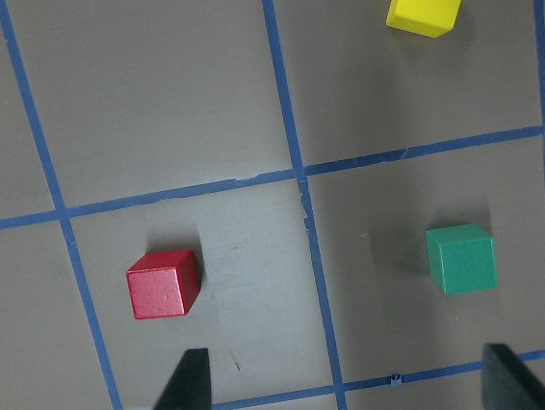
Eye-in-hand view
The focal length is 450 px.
A person stands across from the camera looking straight at it. To that person, is the red block at (163, 280) on the right or left side of the green block at (460, 251)?
Right
Which way should I push the green block at (460, 251) to get it farther from the red block at (163, 280): left or right, from the camera's view?
Right
